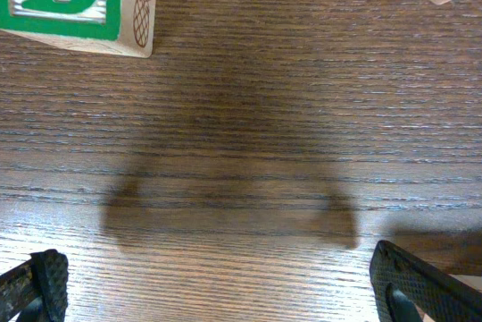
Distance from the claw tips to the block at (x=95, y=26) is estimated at 3.0 in.
